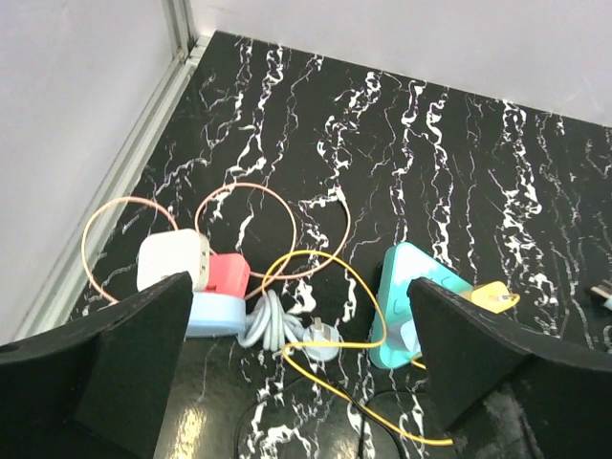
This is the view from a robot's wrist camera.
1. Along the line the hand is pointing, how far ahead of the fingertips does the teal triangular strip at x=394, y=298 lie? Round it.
Around 5 inches to go.
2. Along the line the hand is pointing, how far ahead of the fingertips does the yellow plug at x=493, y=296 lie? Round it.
Around 4 inches to go.
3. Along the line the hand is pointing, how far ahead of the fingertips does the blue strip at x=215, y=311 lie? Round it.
Around 3 inches to go.
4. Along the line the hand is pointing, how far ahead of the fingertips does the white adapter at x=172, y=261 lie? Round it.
Around 4 inches to go.
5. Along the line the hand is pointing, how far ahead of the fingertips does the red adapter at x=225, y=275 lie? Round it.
Around 5 inches to go.
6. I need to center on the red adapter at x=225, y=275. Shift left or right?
Left, judging by the image.
